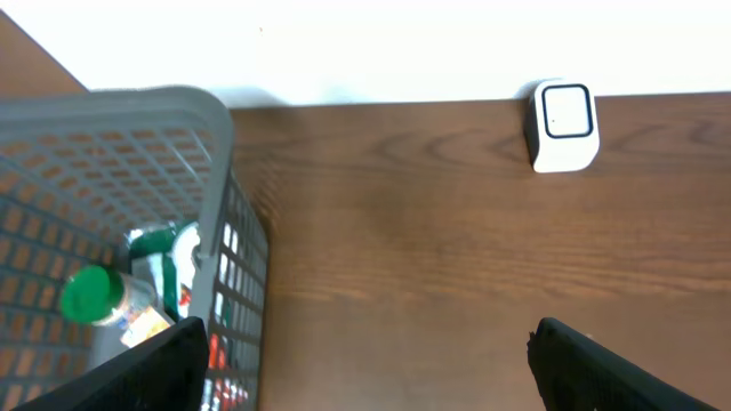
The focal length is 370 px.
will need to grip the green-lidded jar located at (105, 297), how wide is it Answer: approximately 0.066m
